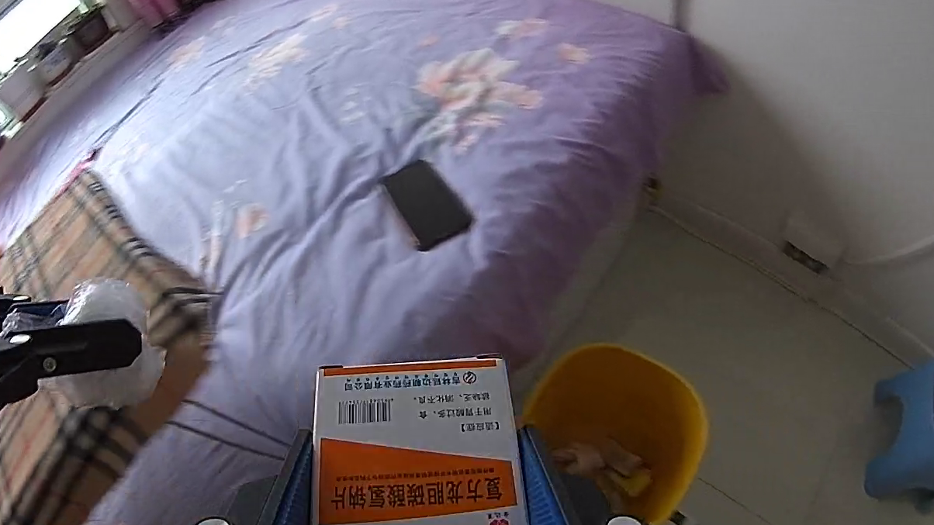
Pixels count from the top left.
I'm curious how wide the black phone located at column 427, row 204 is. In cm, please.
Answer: 7.6
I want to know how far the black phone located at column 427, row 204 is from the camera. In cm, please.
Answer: 58.6
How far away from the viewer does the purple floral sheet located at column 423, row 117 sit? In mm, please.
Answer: 696
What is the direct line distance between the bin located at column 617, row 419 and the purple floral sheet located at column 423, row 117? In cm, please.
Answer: 54.9
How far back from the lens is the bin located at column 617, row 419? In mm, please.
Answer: 662
